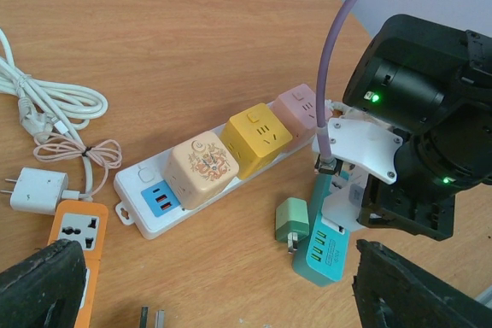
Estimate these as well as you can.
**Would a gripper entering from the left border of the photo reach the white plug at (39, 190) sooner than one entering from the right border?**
yes

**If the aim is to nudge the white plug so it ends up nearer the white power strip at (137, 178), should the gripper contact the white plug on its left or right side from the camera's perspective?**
left

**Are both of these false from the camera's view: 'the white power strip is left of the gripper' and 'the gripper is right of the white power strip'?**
no

